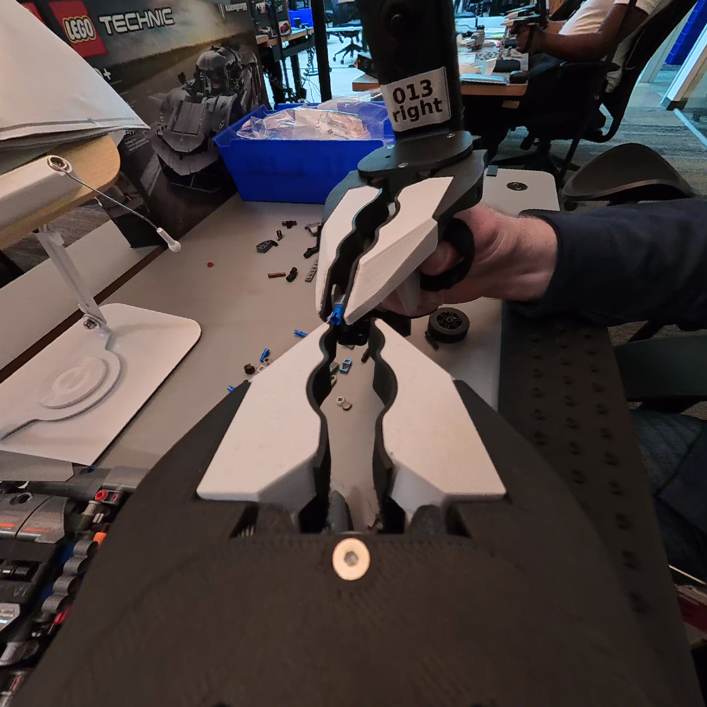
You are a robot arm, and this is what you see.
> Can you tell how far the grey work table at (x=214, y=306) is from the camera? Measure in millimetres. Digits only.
380
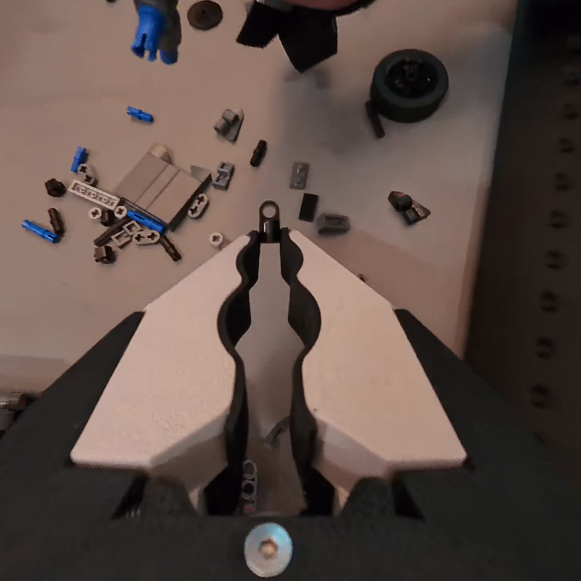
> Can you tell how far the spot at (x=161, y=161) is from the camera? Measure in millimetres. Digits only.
225
